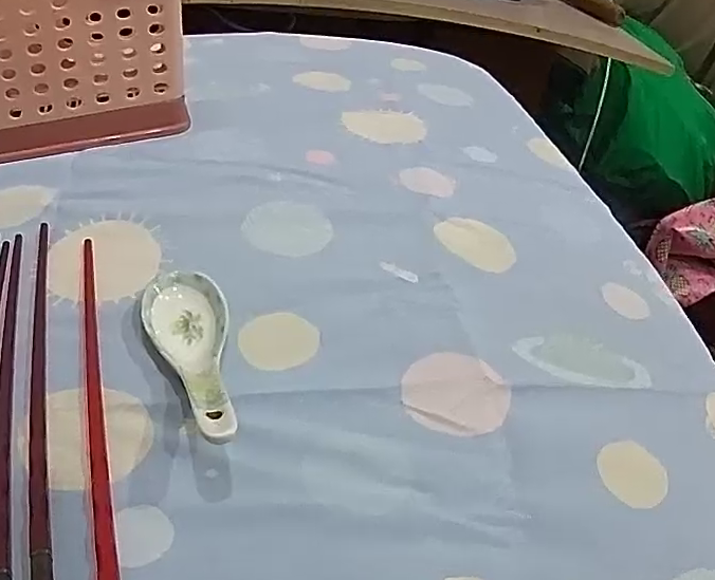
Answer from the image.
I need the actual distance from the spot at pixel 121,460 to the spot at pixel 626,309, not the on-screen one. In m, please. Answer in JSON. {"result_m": 0.275}
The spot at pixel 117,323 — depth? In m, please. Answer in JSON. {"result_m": 0.280}
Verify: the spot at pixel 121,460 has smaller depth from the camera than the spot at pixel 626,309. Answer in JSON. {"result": true}
